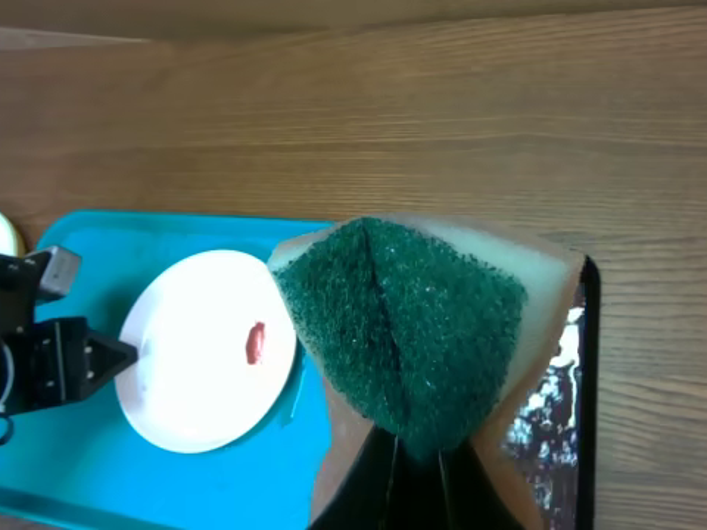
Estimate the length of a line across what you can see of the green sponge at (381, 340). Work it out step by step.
Real span: about 3.1 cm
Edge pixels: (341, 391), (455, 250)
Span in the image = sqrt((455 - 341)^2 + (391 - 250)^2) = 181 px
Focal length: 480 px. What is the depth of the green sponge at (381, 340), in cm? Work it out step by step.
Distance = focal length * real span / span in the image = 480 * 3.1 / 181 = 8.2 cm
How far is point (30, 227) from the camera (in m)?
0.565
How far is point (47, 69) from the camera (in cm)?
66.0
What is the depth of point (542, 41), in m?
0.501
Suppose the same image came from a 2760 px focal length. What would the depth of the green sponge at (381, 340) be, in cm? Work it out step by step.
Distance = focal length * real span / span in the image = 2760 * 3.1 / 181 = 47.3 cm
